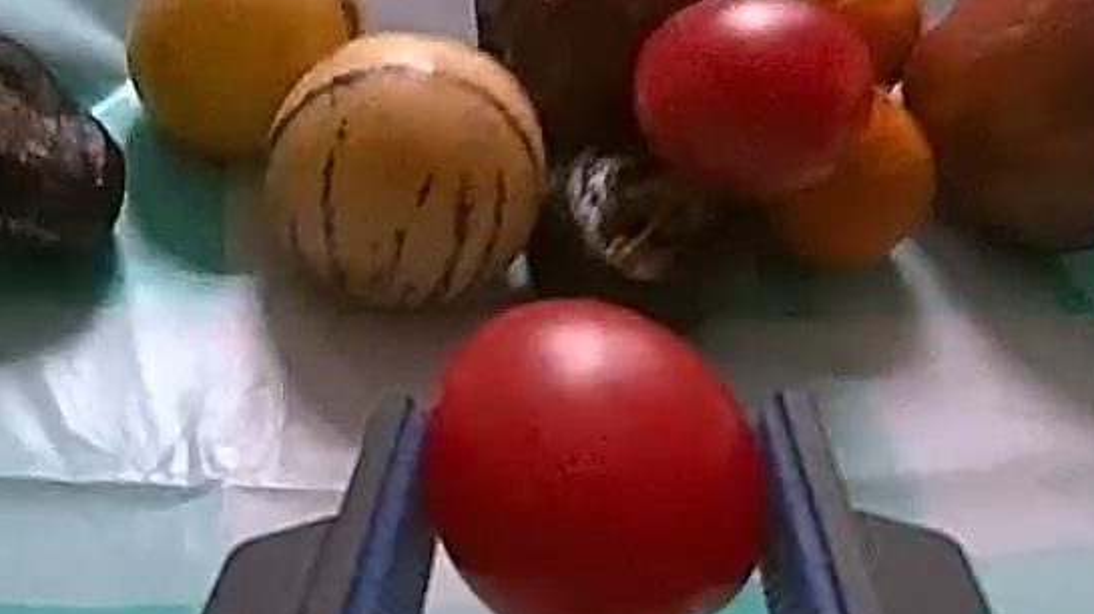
Query: If this picture were rotated 180 degrees, would the striped melon end up to the right or left of the brown fruit seen at (x=1054, y=87)?
Result: right
Query: If x were measured leftward from the right edge, which of the dark small fruit seen at (x=7, y=147) and the image centre would have the higher x, the object or the centre?
Result: the object
Query: To push the striped melon toward the dark small fruit seen at (x=7, y=147), should I put my hand on the left or right side of the striped melon, as seen from the camera?
Result: right
Query: If the camera were pointing due north, would the brown fruit seen at (x=1054, y=87) be east or west of the yellow fruit seen at (x=237, y=27)?
Result: east
Query: If the photo is rotated 90 degrees clockwise, which ends up farther right: the striped melon or the yellow fruit seen at (x=237, y=27)?
Result: the yellow fruit
Query: In a Cartesian frame with y pointing up over the image, would subtracting the y of the yellow fruit seen at (x=237, y=27) from the y of the striped melon give a positive or negative number?
Result: negative
